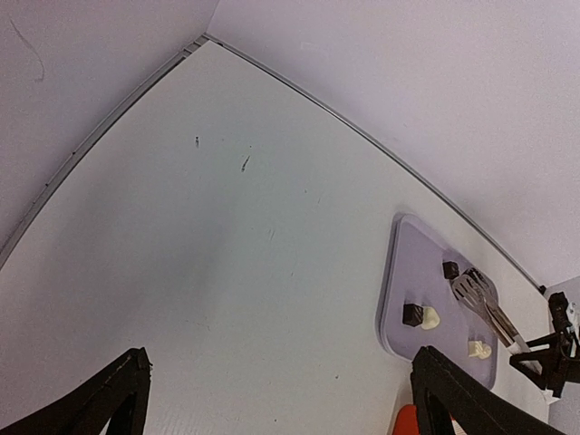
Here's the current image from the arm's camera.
Question: Tell me how far the end effector's fingertips are from the lilac tray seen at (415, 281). No need to be exact. Say it as you would aloud.
Answer: three hundred seventy-one millimetres

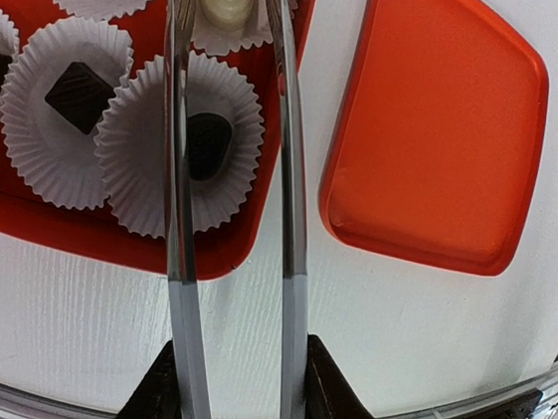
Question: Tell me how far the end effector's fingertips are from the dark chocolate seen at (208, 129). No need to be exact. Say it as you would aloud.
Answer: ninety-nine millimetres

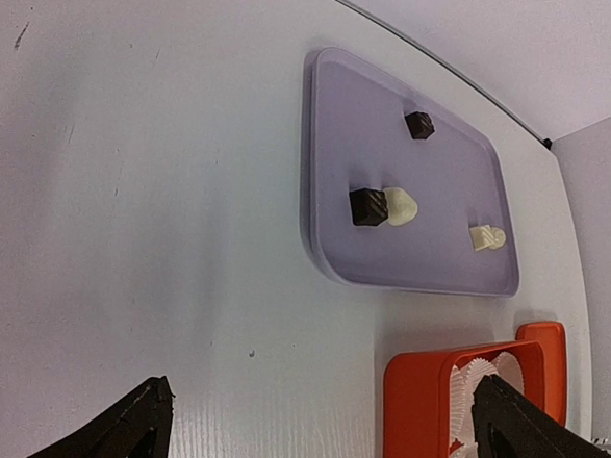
Question: Tell me how far the end effector's fingertips are from the dark cube seen at (368, 203). No need to be exact. Say it as you would aloud.
Answer: one hundred ninety millimetres

